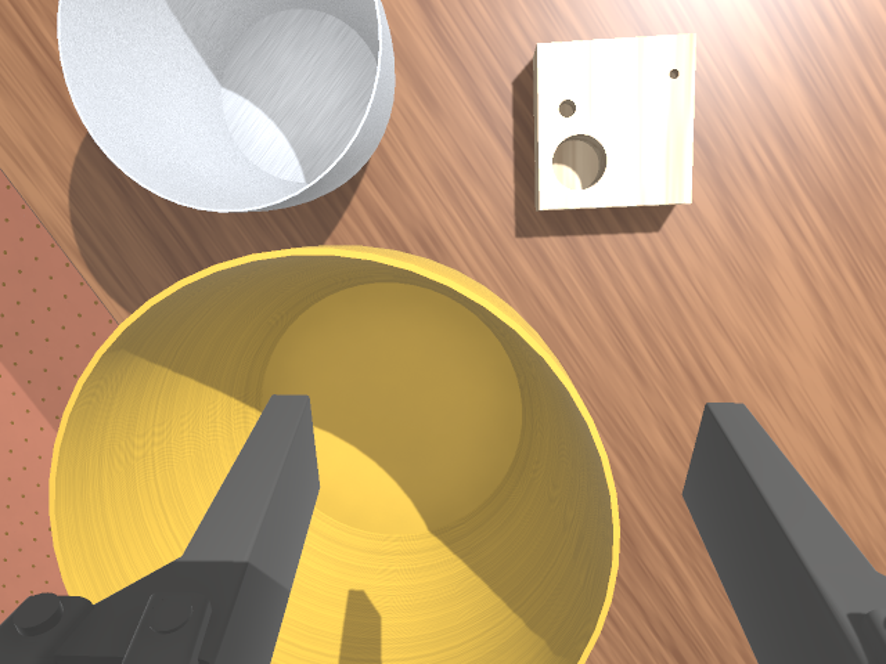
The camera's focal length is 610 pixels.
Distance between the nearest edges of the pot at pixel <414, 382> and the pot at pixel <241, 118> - 2.0 cm
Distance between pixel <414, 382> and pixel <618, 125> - 18.7 cm
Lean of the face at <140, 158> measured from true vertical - 2°
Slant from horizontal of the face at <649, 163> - 0°
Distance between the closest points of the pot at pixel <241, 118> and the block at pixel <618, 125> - 7.4 cm
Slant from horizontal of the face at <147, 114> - 83°
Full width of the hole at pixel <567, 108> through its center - 0.9 cm
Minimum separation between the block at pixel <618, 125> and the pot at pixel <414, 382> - 5.6 cm
